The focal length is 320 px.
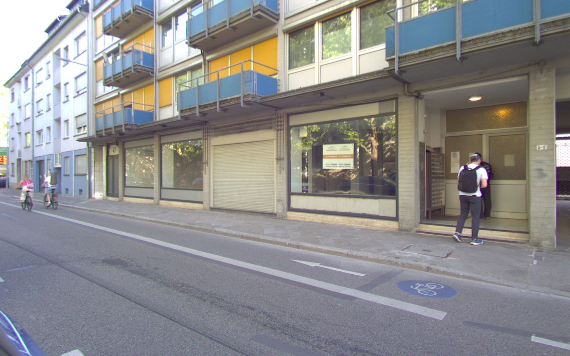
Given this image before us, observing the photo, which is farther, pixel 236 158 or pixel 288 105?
pixel 236 158

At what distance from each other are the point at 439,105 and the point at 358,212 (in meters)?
3.85

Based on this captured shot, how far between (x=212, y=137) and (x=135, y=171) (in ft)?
27.0

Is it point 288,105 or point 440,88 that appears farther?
point 288,105

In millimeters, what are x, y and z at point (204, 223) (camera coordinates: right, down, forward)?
(-2587, 1403, 10218)

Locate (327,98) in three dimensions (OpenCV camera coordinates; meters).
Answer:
(1.22, -2.23, 9.34)

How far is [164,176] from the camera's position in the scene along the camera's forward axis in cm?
1568

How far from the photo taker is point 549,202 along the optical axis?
635 cm

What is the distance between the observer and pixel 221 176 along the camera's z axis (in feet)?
41.1

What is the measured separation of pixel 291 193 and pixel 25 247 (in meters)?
6.93

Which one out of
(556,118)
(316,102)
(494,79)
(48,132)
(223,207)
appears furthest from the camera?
(48,132)

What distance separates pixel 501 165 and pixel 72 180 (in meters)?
25.6

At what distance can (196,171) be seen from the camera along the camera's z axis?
72.0 ft

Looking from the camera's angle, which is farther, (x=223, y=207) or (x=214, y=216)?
(x=223, y=207)

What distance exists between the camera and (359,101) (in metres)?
8.87

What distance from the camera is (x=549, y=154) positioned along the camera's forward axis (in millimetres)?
6356

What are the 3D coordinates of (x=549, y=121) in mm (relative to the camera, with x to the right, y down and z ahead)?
(5020, -1043, 6334)

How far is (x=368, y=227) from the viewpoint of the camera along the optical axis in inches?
344

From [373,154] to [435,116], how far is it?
391 inches

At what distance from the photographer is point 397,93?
8.16 m

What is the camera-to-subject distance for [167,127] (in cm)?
1431

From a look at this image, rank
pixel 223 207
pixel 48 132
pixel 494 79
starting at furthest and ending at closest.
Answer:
pixel 48 132 > pixel 223 207 > pixel 494 79

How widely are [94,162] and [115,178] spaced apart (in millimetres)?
3214
